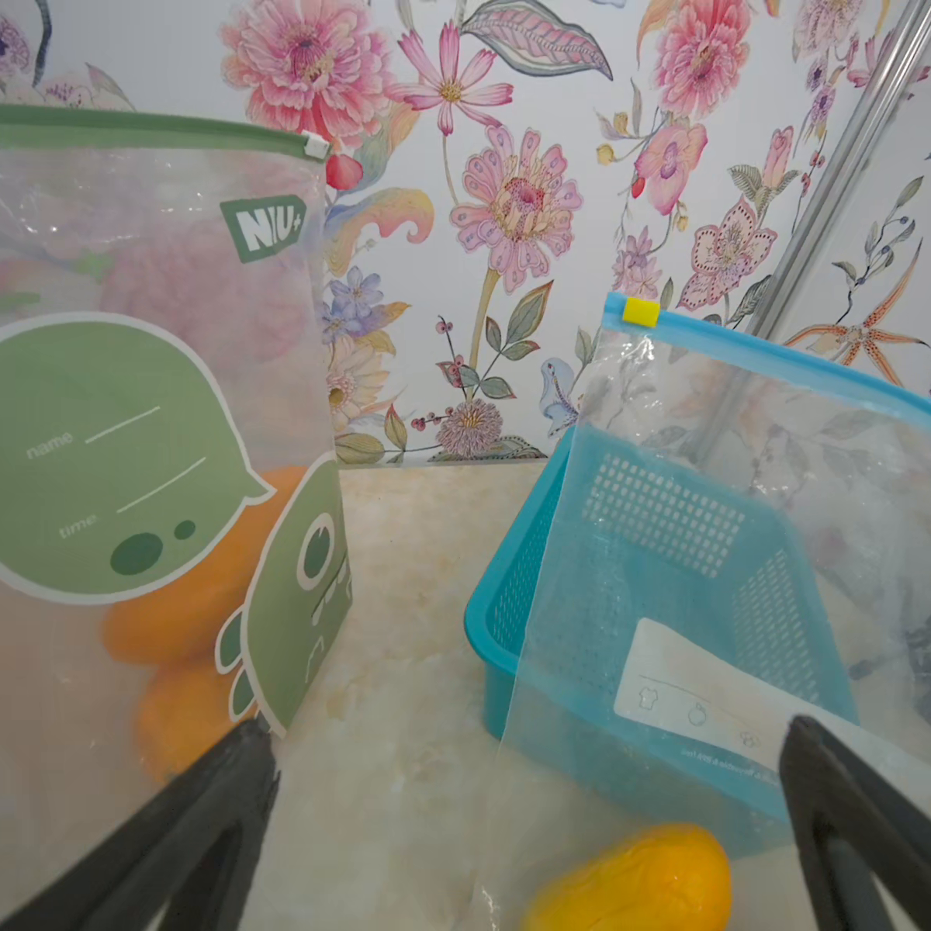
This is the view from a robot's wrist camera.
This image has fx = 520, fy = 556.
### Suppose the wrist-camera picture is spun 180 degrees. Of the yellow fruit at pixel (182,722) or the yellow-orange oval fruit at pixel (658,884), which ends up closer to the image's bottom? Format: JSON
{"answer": "the yellow fruit"}

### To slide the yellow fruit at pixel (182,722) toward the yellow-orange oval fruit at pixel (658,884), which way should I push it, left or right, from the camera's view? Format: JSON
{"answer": "right"}

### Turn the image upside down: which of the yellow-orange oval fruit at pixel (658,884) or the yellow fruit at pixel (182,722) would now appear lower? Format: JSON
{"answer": "the yellow fruit"}

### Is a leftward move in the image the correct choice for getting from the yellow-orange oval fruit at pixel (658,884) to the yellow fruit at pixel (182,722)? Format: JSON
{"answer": "yes"}

